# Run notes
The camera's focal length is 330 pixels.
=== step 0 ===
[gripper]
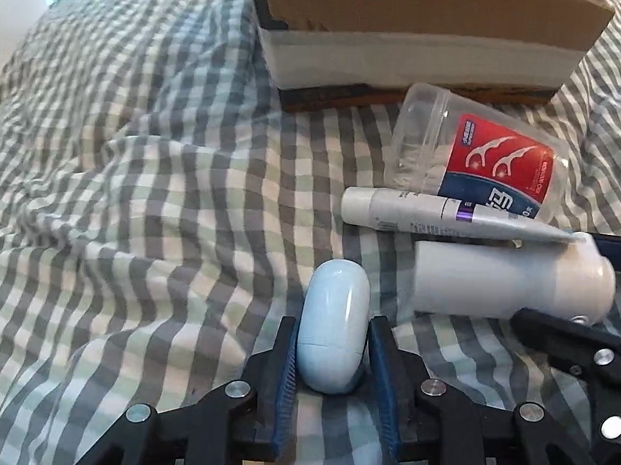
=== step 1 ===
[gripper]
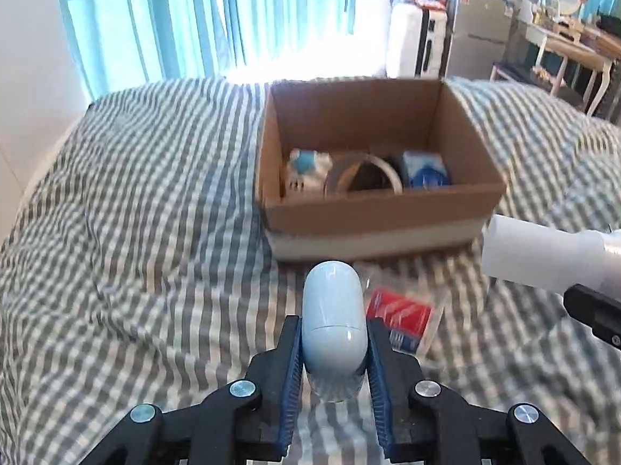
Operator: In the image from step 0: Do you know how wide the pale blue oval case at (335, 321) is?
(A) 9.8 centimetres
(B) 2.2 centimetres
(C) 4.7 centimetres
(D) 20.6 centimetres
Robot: (B) 2.2 centimetres
